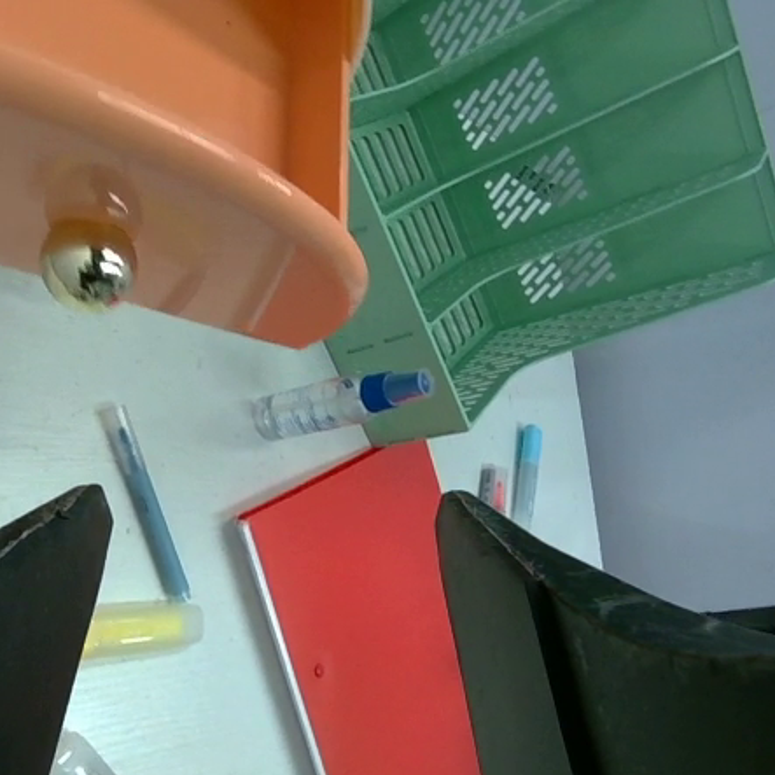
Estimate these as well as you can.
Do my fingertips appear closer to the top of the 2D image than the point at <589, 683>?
Yes
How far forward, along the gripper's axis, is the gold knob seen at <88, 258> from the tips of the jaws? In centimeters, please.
5.0 centimeters
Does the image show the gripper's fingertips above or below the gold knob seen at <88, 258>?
Below
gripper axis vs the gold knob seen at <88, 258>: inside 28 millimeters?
No
